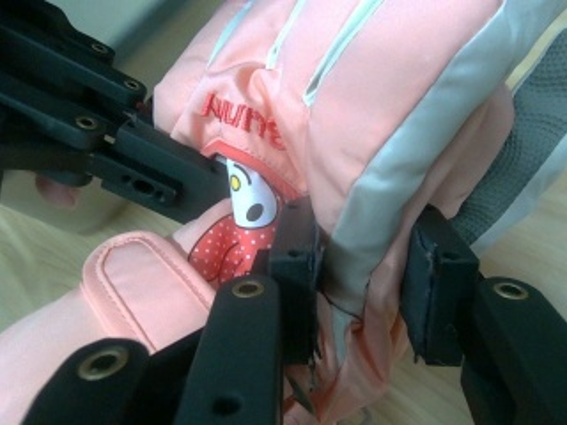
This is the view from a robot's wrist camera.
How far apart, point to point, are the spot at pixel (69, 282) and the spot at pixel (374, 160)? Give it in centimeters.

26.1 cm

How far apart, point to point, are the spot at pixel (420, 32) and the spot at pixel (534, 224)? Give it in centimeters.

15.4 cm

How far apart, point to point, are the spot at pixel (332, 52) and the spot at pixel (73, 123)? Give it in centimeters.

6.3 cm

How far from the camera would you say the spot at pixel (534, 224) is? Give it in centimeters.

17.9 cm

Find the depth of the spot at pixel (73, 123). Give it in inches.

3.8 in

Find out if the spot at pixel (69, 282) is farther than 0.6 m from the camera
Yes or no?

no

